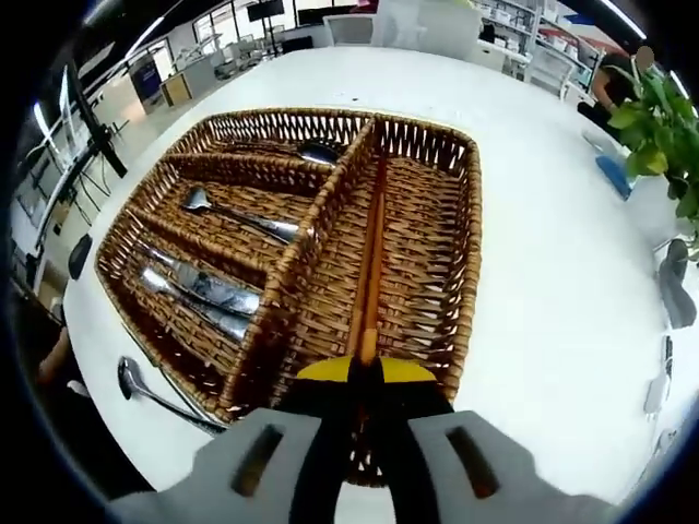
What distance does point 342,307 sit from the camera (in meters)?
0.15

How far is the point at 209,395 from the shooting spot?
8.0cm

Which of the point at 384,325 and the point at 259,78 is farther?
the point at 259,78

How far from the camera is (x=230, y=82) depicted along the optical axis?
1.561ft

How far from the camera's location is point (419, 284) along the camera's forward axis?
15.6 centimetres

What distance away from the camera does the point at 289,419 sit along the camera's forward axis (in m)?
0.06

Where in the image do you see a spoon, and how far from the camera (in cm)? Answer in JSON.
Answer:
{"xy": [317, 154], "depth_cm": 21.2}

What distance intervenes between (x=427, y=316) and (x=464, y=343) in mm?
52

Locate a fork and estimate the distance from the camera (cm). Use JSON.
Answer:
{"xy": [198, 200], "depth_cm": 19.1}

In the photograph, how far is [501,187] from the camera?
0.715 ft

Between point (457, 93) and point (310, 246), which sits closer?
point (310, 246)

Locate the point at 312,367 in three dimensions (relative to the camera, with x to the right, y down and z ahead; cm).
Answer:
(-2.2, 5.1, 9.3)

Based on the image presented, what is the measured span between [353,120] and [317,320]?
7.18 inches

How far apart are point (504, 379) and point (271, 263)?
0.20 m

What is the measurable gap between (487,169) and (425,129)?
104 millimetres

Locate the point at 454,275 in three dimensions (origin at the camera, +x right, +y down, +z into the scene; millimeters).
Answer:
(61, 14, 144)

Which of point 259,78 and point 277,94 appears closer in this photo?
point 277,94

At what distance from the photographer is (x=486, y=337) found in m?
0.14

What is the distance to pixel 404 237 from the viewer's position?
0.17 m
